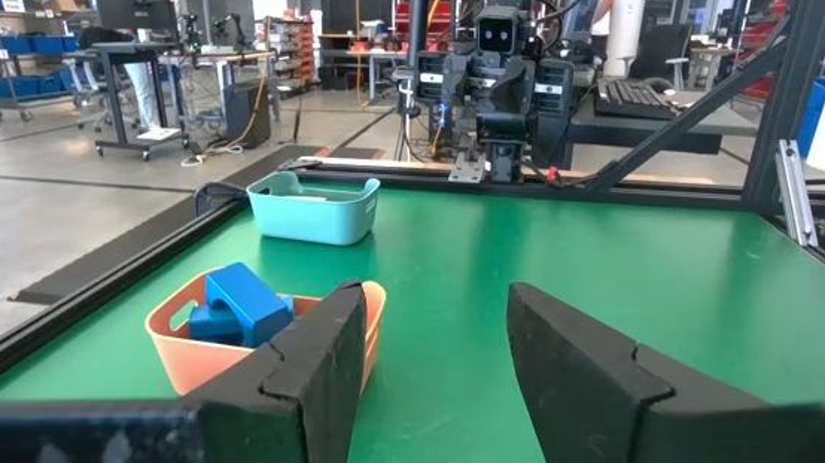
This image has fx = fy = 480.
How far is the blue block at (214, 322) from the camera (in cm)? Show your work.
True span ≈ 3.6 cm
Opposite edges: (189, 319), (241, 326)
Apparent span = √((241 − 189)² + (326 − 319)²) = 52 px
Depth = focal length × true span ÷ apparent span = 480 × 3.6 ÷ 52 = 33.2 cm
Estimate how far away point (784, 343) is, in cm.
36.1
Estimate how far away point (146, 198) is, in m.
2.89
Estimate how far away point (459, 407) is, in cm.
29.8
